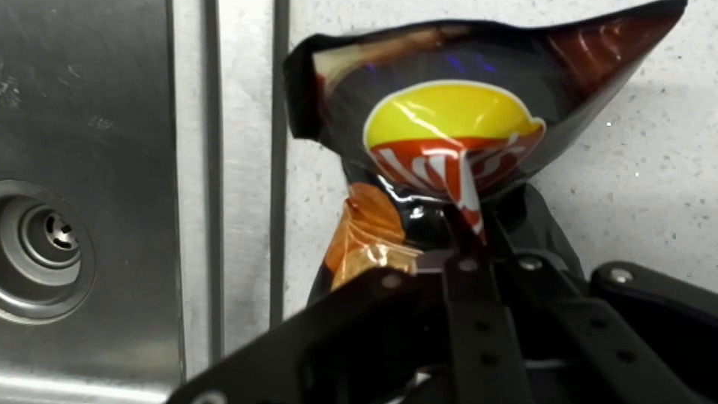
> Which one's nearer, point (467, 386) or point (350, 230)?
point (467, 386)
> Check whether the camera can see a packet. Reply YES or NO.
YES
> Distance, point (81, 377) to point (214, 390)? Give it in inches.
15.4
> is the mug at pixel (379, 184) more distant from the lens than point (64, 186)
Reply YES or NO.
No mug in this image
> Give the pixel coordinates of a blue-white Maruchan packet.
Blue-white Maruchan packet not found
